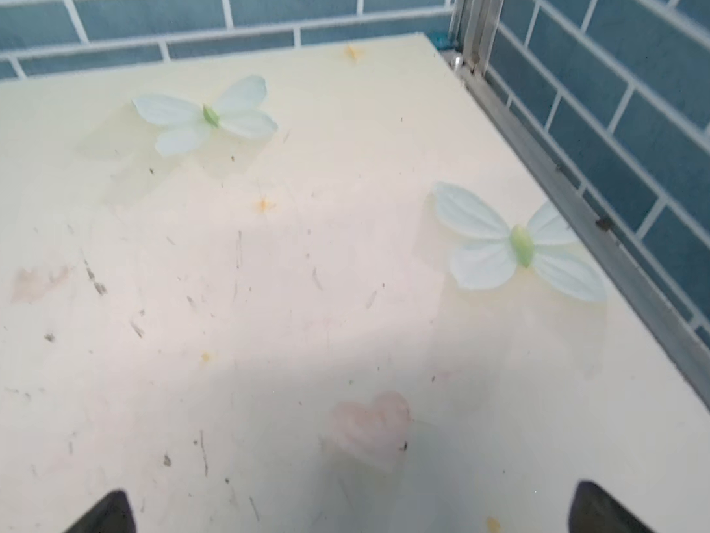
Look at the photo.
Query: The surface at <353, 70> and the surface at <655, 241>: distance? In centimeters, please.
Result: roughly 26.3 cm
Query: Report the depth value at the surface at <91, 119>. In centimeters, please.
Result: roughly 32.5 cm
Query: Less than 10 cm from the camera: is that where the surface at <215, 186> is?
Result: no
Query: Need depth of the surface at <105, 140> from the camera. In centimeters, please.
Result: roughly 31.2 cm
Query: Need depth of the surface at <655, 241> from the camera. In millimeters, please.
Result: roughly 308 mm
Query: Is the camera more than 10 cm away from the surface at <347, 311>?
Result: yes
